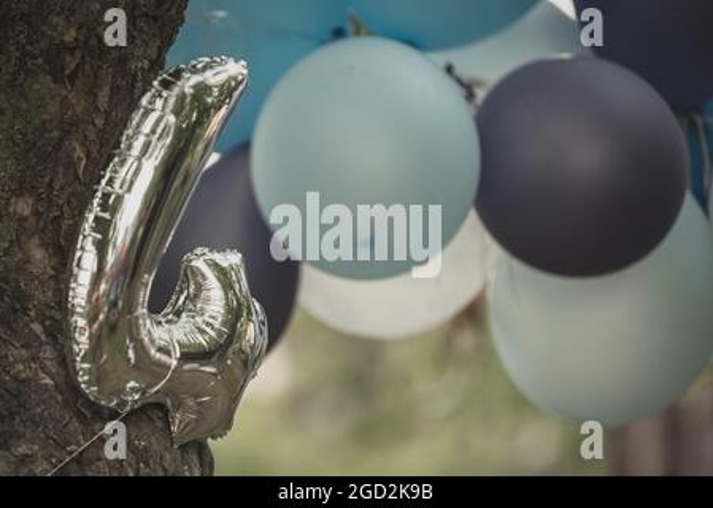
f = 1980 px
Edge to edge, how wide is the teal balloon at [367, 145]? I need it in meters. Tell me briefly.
Around 0.25 m across.
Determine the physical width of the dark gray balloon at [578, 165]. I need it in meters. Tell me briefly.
About 0.25 m across.
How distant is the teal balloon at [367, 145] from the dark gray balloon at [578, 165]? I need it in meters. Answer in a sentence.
That's roughly 0.24 m.
